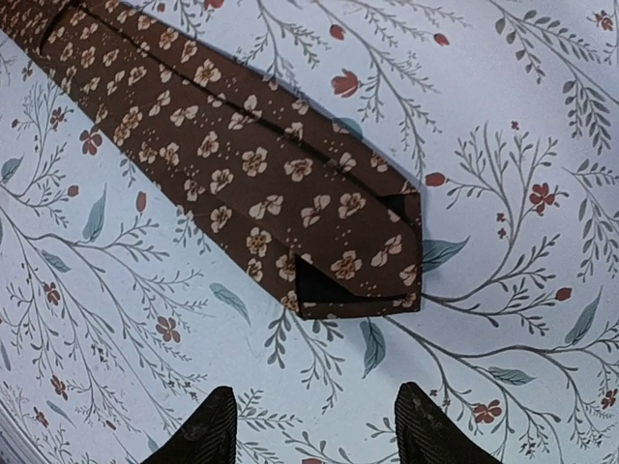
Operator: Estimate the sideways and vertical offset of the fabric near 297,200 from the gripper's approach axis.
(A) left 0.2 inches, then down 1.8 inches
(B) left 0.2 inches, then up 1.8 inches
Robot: B
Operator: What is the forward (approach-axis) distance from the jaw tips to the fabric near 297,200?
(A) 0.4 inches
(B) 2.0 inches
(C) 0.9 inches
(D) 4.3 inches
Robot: B
